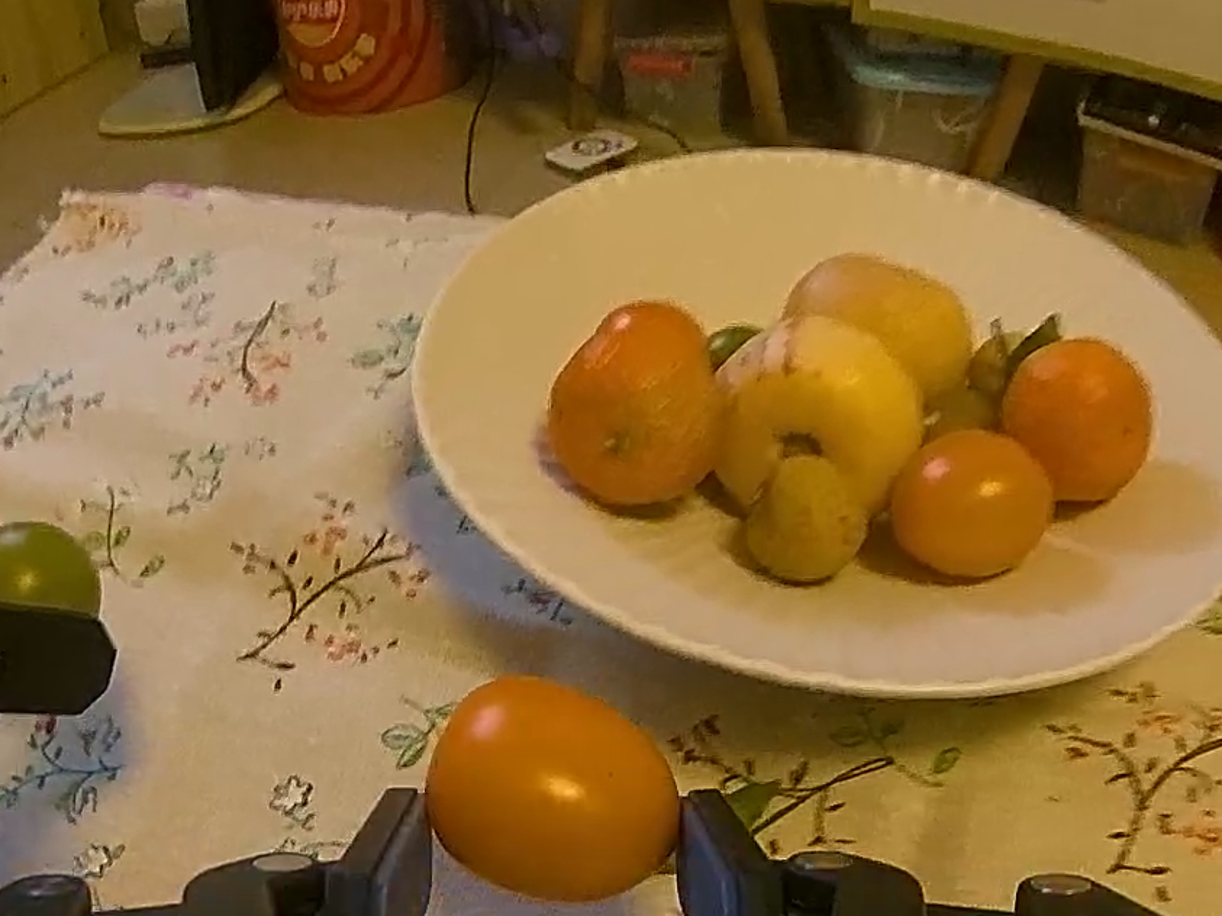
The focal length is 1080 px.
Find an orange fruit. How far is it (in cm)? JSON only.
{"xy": [555, 787], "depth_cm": 13.2}
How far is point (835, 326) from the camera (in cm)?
23.3
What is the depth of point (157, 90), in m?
1.39
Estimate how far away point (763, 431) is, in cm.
23.6
